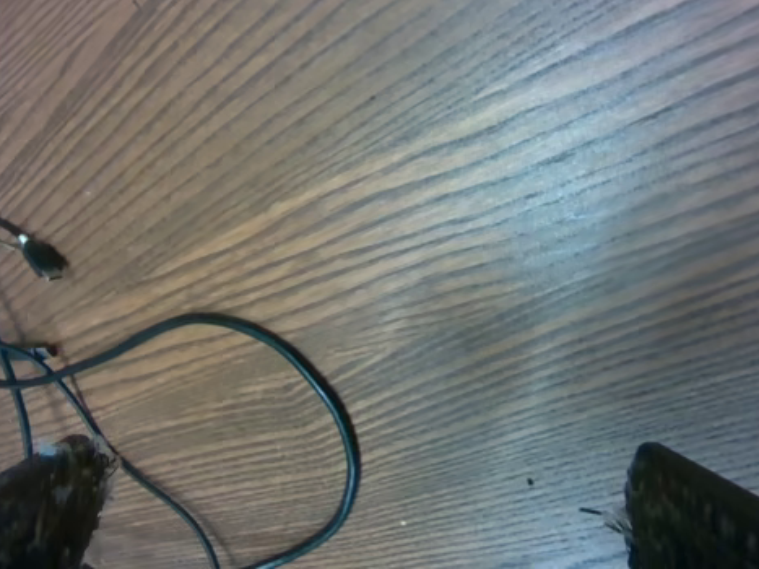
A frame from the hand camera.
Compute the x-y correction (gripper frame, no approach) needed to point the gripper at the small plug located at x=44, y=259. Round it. left 18 cm and down 4 cm
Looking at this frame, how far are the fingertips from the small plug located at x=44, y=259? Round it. 26 cm
